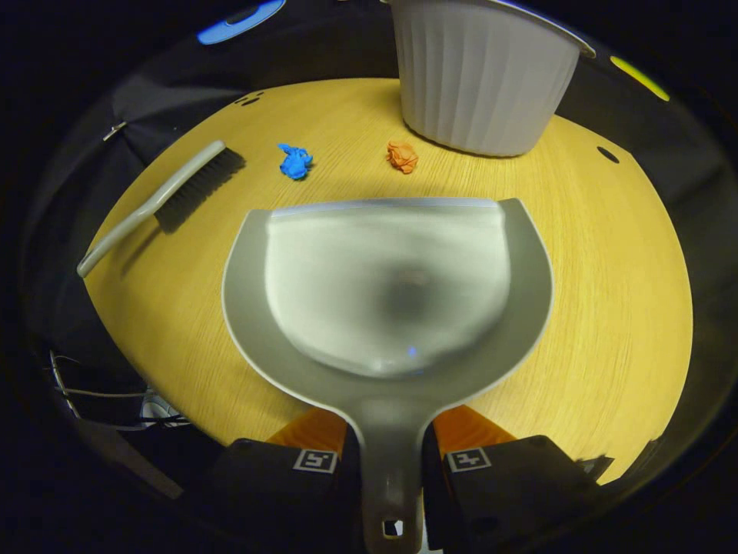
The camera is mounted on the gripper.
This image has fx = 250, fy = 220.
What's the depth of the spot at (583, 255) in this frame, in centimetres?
16.6 centimetres
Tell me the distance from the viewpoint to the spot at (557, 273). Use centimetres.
16.4 centimetres
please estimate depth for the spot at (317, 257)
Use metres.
0.179 metres
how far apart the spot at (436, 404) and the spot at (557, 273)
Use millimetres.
161 millimetres
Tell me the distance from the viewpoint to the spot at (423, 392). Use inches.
4.7 inches
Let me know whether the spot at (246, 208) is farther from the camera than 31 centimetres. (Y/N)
N
